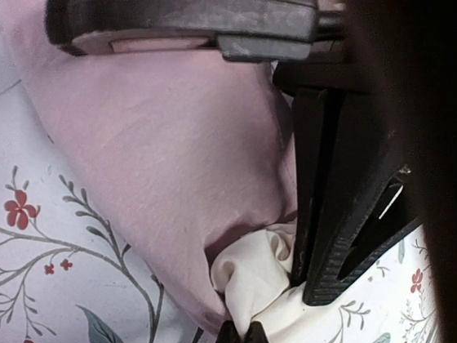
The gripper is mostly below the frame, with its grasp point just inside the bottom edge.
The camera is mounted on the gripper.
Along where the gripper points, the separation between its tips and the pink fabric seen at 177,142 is 1.4 in.
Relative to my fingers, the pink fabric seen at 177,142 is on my left.
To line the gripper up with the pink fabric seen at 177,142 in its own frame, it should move 1.0 in to the left and 2.4 in up.
